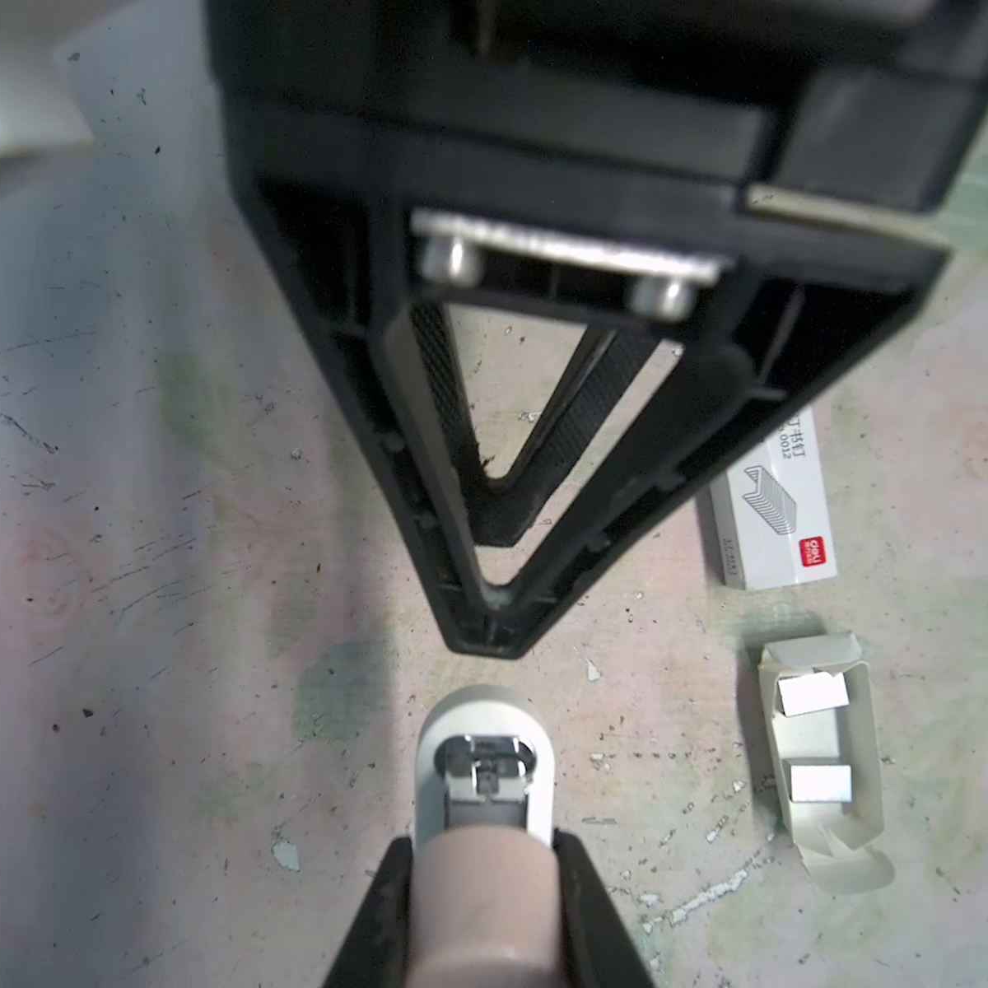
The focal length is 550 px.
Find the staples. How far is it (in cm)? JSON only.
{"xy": [820, 784], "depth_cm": 19.4}
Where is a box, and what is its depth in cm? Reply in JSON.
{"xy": [776, 514], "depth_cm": 18.1}
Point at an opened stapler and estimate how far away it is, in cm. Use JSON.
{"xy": [486, 764], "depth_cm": 8.6}
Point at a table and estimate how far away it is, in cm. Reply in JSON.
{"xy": [53, 514], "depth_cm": 22.3}
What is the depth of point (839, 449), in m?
0.195
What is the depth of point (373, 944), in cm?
6.9
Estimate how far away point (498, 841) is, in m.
0.079
